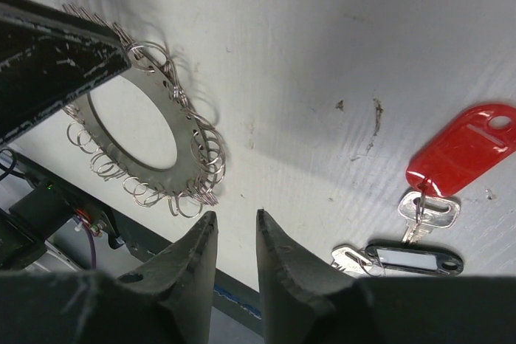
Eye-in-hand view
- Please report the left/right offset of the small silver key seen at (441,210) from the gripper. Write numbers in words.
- Ten centimetres right.
